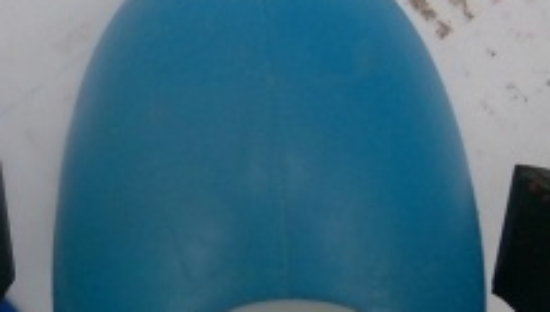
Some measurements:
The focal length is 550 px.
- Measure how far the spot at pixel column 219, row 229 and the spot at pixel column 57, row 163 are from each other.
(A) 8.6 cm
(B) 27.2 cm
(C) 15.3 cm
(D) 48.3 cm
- C
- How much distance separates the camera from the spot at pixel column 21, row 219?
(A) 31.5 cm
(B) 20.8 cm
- B
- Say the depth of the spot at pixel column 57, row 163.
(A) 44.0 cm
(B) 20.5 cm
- B
